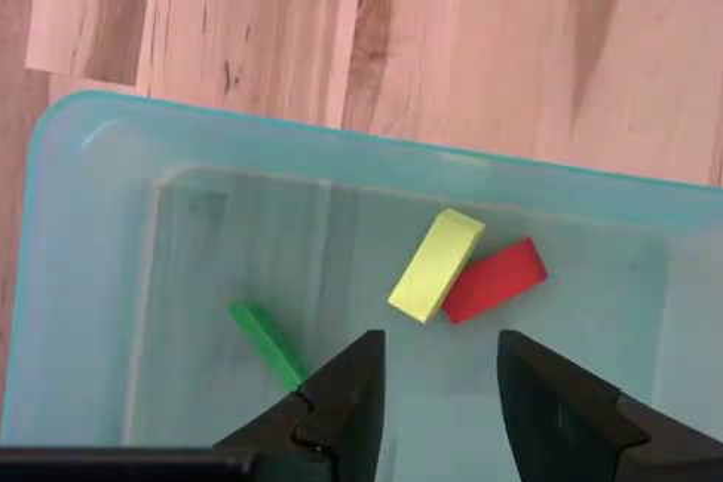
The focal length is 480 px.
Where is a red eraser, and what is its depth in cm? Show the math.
Position in the image: (502, 275)
Edges: (443, 304), (539, 258)
Size in pixels = √((539 - 443)² + (304 - 258)²) = 106 px
Actual size ≈ 4.9 cm
Depth = focal length × actual size / size in pixels = 480 × 4.9 / 106 = 22.2 cm
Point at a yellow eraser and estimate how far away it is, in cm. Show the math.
Position in the image: (447, 246)
Edges: (407, 314), (465, 215)
Size in pixels = √((465 - 407)² + (314 - 215)²) = 115 px
Actual size ≈ 5.0 cm
Depth = focal length × actual size / size in pixels = 480 × 5.0 / 115 = 20.9 cm
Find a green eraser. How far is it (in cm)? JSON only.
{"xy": [251, 319], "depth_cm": 19.6}
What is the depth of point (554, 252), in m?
0.225
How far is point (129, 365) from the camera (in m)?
0.207
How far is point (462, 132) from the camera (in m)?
0.219
